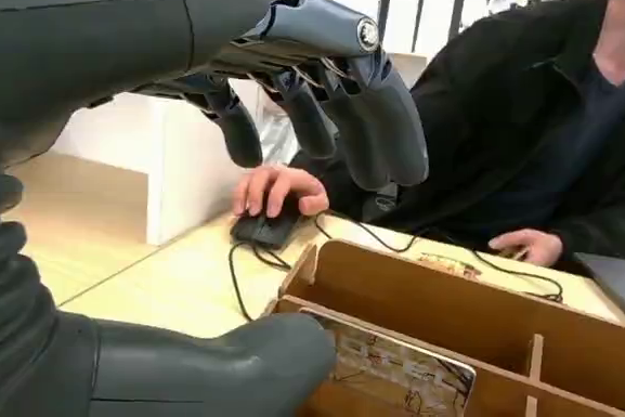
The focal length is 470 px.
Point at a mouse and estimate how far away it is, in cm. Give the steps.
Position in the image: (258, 230)
Edges: (239, 241), (301, 215)
Size in pixels = √((301 - 239)² + (241 - 215)²) = 67 px
True size ≈ 7.5 cm
Distance = focal length · true size / size in pixels = 470 · 7.5 / 67 = 52.6 cm
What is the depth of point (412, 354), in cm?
13.6
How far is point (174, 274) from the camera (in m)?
0.41
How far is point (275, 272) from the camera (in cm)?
44.8
